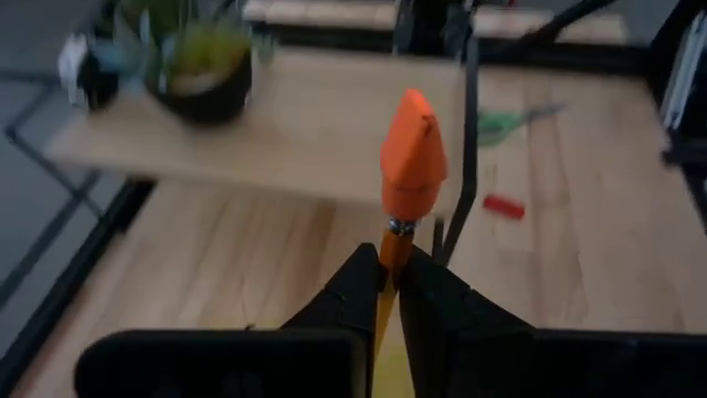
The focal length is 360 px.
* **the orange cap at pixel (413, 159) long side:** 27 millimeters.
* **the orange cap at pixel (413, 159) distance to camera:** 67 millimeters.
